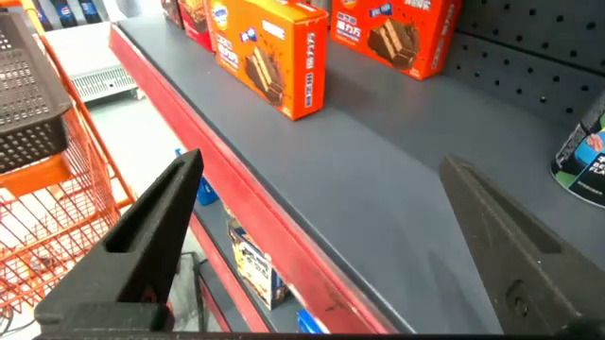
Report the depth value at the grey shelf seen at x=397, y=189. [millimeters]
273
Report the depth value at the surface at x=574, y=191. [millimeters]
266
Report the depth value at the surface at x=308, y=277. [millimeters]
255
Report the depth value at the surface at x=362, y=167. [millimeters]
292
